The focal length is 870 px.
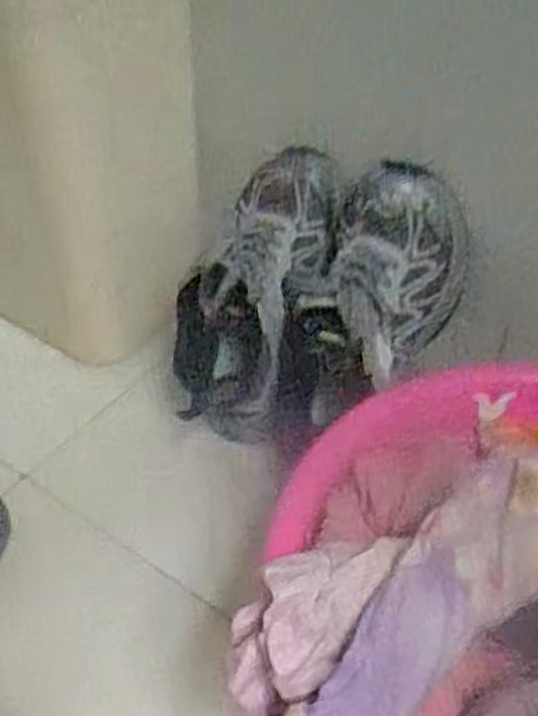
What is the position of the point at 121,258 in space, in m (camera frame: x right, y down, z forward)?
(-0.248, -0.166, 1.453)

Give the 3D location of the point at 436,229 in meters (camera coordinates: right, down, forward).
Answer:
(0.127, -0.097, 0.674)

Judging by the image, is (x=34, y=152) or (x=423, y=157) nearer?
(x=423, y=157)

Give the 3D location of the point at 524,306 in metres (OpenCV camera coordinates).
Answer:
(0.215, -0.043, 0.746)

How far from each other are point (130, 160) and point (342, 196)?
0.514 meters

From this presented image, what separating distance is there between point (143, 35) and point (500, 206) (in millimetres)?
360

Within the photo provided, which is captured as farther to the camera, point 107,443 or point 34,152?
point 34,152

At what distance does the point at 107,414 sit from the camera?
31.50 inches

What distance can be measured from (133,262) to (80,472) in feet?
2.429

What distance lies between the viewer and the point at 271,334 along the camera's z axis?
2.262 feet

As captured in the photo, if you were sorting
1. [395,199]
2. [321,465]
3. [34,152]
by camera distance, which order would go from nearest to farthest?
1. [321,465]
2. [395,199]
3. [34,152]

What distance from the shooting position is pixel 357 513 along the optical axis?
537 millimetres

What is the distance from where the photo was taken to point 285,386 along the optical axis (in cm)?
71.2

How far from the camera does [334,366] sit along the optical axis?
2.237 feet

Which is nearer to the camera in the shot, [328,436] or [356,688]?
[356,688]

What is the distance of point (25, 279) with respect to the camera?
140.6 cm

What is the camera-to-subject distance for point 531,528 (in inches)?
17.98

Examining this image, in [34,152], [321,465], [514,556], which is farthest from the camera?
[34,152]

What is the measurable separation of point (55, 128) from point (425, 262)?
22.67 inches

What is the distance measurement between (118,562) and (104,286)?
2.746 ft

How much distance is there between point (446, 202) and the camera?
66.7 centimetres

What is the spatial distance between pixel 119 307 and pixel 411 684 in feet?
3.837

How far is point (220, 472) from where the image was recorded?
738 millimetres
